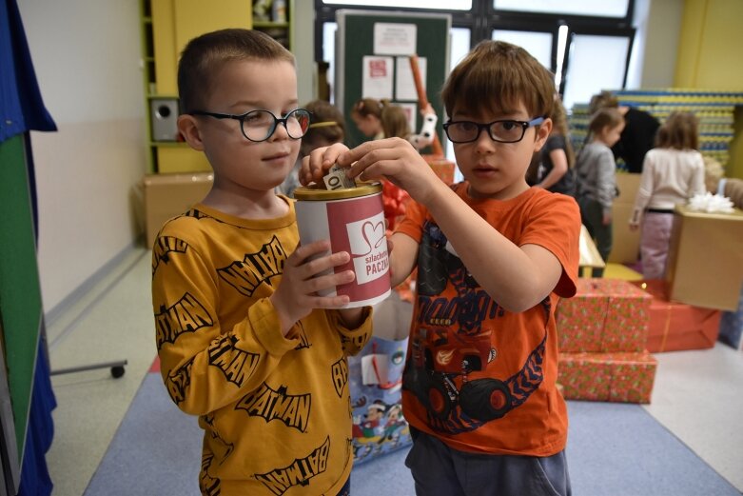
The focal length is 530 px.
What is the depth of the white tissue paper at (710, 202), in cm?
266.6
